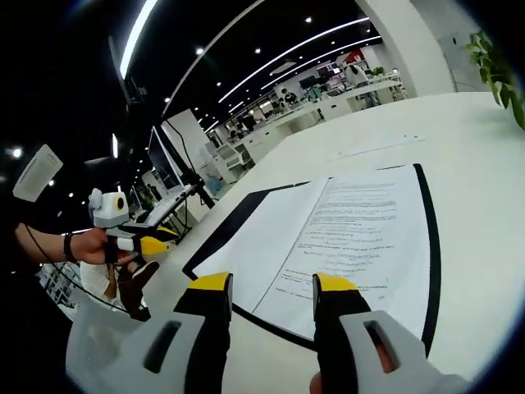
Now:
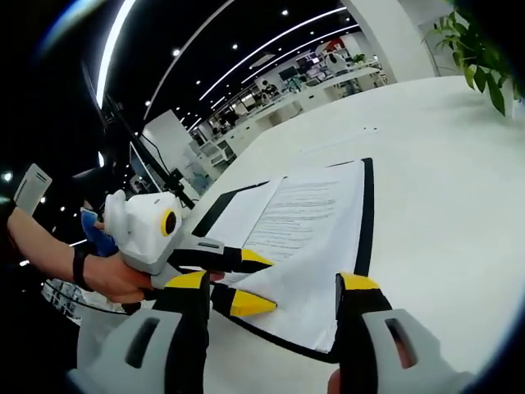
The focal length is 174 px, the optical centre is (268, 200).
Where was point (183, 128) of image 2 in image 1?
[200, 129]
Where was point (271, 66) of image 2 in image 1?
[291, 74]
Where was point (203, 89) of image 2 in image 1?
[223, 92]
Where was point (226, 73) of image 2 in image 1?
[247, 78]
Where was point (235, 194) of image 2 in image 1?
[268, 194]
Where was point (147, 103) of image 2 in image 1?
[166, 100]
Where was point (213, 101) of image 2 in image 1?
[232, 105]
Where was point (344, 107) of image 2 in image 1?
[378, 114]
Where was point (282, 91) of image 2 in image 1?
[301, 100]
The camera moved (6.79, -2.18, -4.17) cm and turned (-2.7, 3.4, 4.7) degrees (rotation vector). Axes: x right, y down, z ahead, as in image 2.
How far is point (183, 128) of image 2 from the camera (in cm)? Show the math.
In image 1: (200, 129)
Lens distortion: too large to triangulate
Depth ≈ 429.1 cm
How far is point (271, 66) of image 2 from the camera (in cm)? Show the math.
In image 1: (291, 74)
Lens distortion: too large to triangulate
Depth ≈ 475.3 cm
